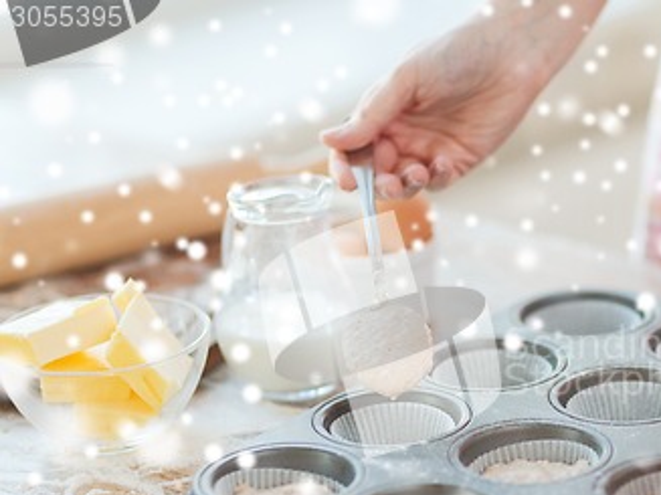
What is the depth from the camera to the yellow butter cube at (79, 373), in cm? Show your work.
Edges: (40, 388), (130, 389)
Physical size parallel to the image plane ≈ 4.4 cm
Size in pixels = √((130 − 40)² + (389 − 388)²) = 90 px
Focal length ≈ 2510 px
Distance = focal length × physical size / size in pixels = 2510 × 4.4 / 90 = 122.7 cm
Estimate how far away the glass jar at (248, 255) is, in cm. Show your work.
Edges: (295, 174), (271, 400)
Physical size parallel to the image plane ≈ 11.8 cm
Size in pixels = √((295 − 271)² + (400 − 174)²) = 227 px
Distance = focal length × physical size / size in pixels = 2510 × 11.8 / 227 = 130.5 cm
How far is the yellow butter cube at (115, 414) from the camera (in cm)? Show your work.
Edges: (79, 423), (155, 412)
Physical size parallel to the image plane ≈ 3.7 cm
Size in pixels = √((155 − 79)² + (423 − 412)²) = 77 px
Distance = focal length × physical size / size in pixels = 2510 × 3.7 / 77 = 120.6 cm
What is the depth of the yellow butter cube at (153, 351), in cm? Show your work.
Edges: (118, 320), (182, 385)
Physical size parallel to the image plane ≈ 4.5 cm
Size in pixels = √((182 − 118)² + (385 − 320)²) = 91 px
Distance = focal length × physical size / size in pixels = 2510 × 4.5 / 91 = 124.1 cm
